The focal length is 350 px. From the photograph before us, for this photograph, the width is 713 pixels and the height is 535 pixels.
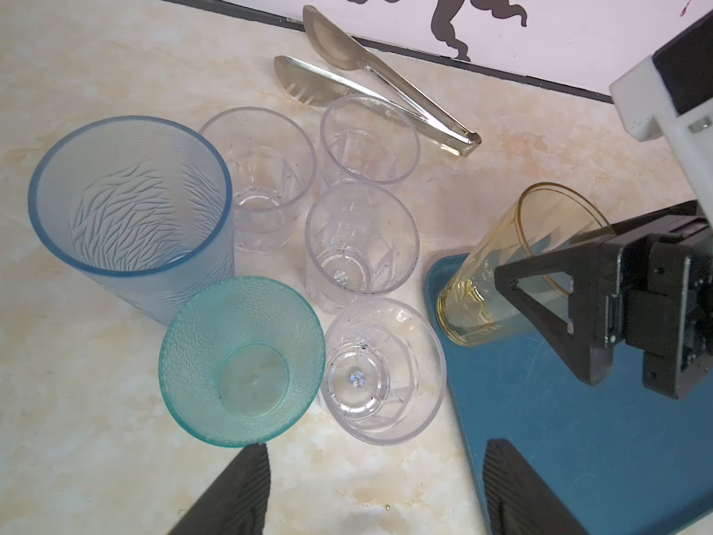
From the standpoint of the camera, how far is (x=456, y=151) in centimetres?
41.7

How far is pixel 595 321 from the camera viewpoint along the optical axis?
0.508 feet

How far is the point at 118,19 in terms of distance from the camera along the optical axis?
0.373 meters

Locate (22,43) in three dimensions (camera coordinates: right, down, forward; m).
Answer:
(-0.306, -0.192, 0.338)

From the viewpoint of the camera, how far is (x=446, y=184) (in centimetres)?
39.9

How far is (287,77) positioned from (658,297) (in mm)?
351

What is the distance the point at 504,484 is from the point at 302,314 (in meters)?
0.141

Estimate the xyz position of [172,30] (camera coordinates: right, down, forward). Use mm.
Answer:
(-196, -237, 385)

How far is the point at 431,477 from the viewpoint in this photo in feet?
0.942

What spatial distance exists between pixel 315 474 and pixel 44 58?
1.375ft

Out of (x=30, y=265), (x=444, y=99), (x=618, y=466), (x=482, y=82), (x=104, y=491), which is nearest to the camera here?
(x=104, y=491)

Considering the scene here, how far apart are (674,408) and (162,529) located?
0.476 m

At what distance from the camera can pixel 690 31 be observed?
0.136 metres

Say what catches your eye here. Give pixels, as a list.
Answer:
- teal glass (241, 362)
- amber glass (468, 296)
- tall blue glass (132, 208)

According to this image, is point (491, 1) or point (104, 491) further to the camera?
point (491, 1)

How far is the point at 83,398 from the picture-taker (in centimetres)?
25.5

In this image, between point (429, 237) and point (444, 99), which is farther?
point (444, 99)

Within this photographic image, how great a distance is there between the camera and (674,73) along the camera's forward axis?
0.465 ft
